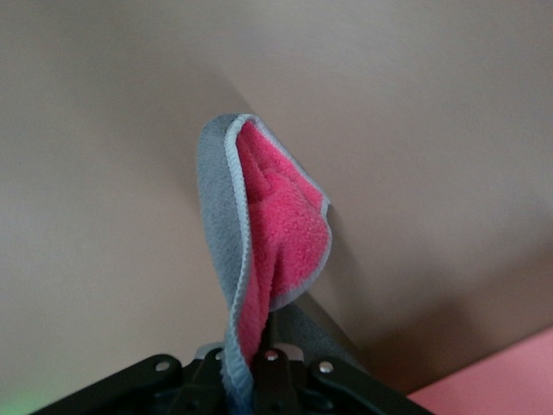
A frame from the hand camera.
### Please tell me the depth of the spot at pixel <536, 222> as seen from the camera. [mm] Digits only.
225

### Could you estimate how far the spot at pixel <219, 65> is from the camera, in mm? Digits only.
251

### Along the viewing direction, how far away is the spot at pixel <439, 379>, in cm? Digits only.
26.2

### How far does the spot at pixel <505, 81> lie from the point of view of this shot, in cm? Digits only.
21.2

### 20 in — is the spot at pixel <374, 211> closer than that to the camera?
Yes.

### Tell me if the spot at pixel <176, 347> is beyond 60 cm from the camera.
No.

